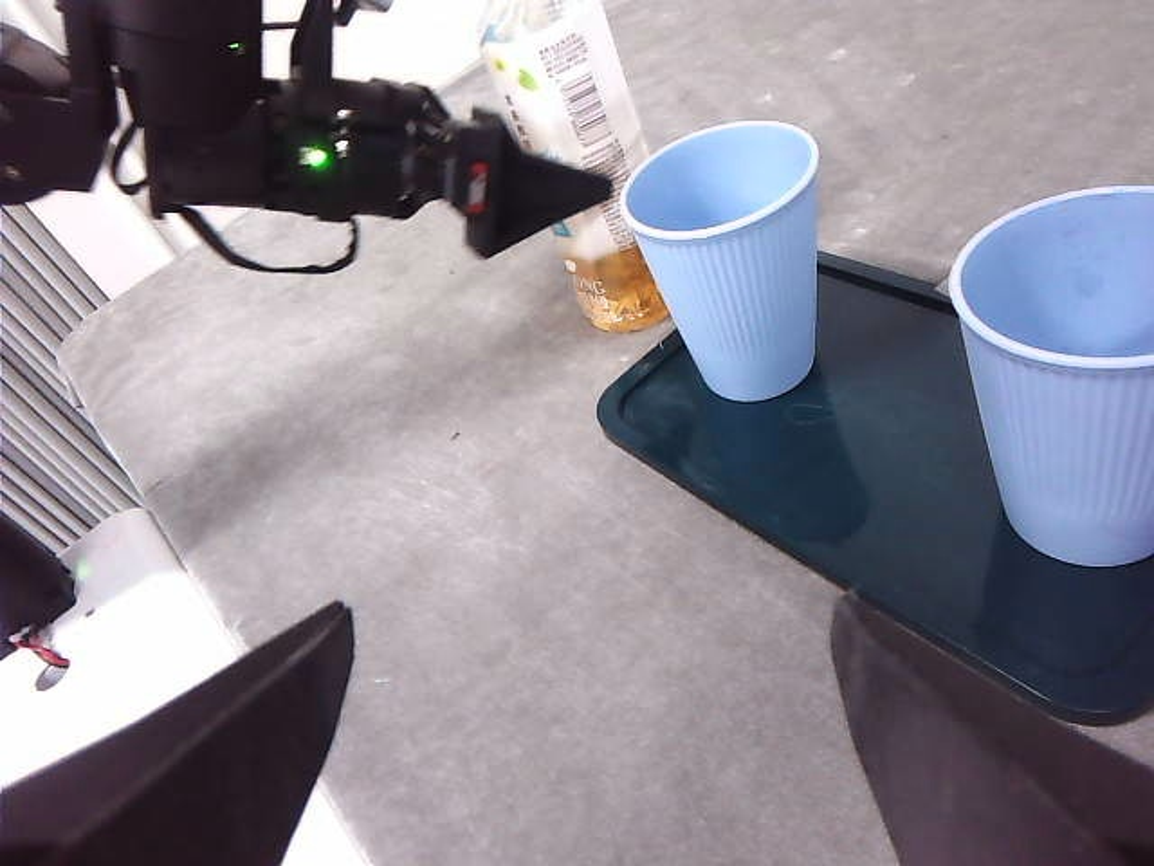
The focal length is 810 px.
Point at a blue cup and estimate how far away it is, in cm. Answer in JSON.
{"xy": [718, 208], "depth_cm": 37.8}
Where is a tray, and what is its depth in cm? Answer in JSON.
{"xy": [859, 469], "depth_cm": 34.6}
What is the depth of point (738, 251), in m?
0.319
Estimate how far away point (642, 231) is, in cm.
33.0
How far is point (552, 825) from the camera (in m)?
0.289
